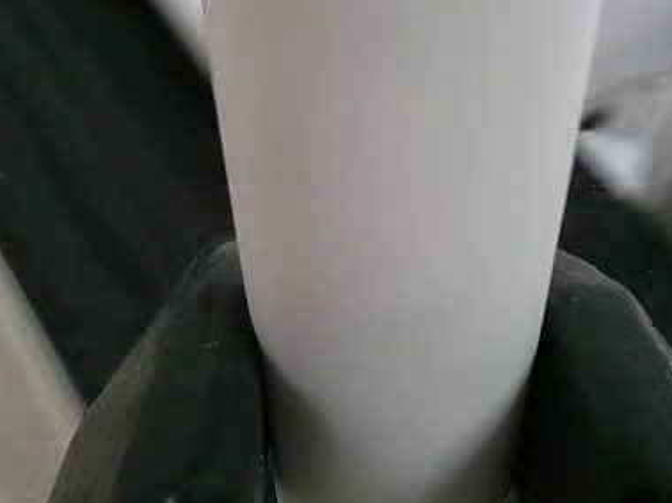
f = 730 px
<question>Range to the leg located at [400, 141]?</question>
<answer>2.1 inches</answer>
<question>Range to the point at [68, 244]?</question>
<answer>9.9 inches</answer>
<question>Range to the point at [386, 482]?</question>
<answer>2.8 inches</answer>
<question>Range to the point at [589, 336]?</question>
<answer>2.6 inches</answer>
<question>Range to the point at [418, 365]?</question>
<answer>2.5 inches</answer>
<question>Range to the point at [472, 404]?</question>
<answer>2.6 inches</answer>
